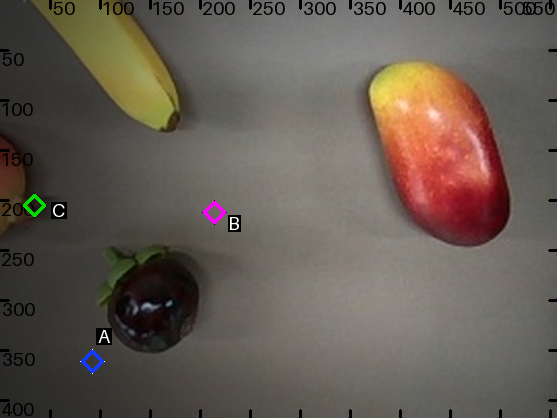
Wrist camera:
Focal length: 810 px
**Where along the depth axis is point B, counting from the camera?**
529 mm.

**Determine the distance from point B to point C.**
115 mm.

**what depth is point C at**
505 mm.

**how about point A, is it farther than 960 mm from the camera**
Nope.

